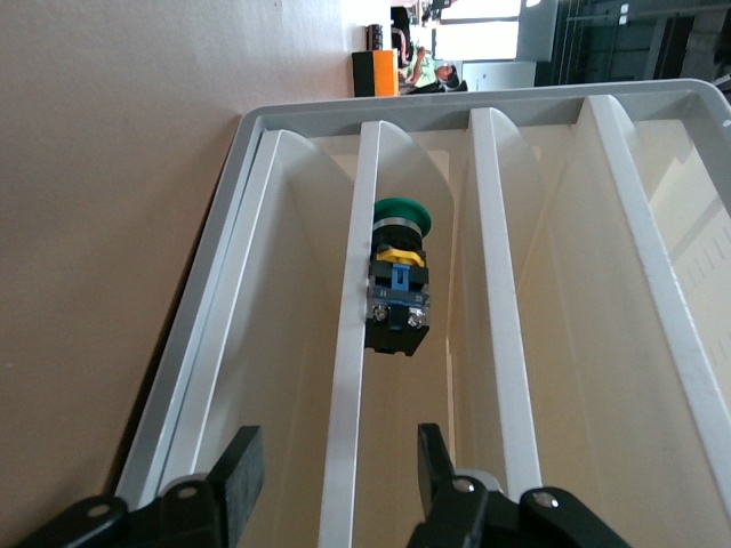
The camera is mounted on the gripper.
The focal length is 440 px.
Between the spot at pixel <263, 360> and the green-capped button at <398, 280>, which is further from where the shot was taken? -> The spot at pixel <263, 360>
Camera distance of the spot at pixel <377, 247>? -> 22.0 cm
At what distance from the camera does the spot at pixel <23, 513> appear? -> 13.5 cm
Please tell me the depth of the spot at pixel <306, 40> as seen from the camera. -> 43.3 cm
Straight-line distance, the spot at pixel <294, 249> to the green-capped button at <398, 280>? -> 11.3 cm
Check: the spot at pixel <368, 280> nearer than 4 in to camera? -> Nope
